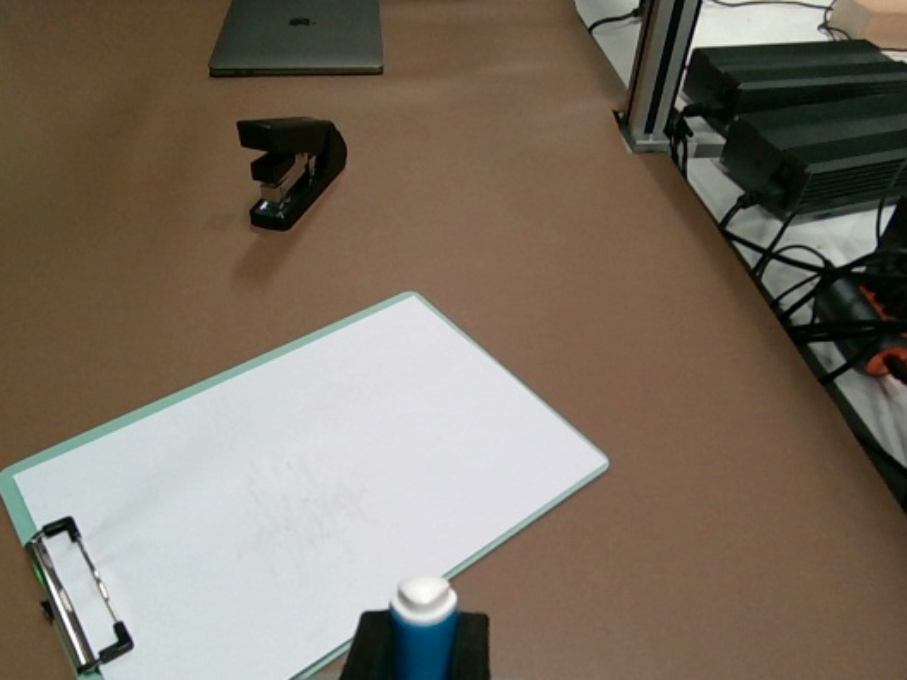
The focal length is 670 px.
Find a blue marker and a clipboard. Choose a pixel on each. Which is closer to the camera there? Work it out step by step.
Blue marker: at (423, 605), depth ≈ 14.6 cm
Clipboard: at (255, 507), depth ≈ 38.8 cm
Depths: 14.6 < 38.8
Closer: blue marker
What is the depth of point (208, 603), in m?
0.35
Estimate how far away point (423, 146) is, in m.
0.70
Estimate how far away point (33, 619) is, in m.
0.34
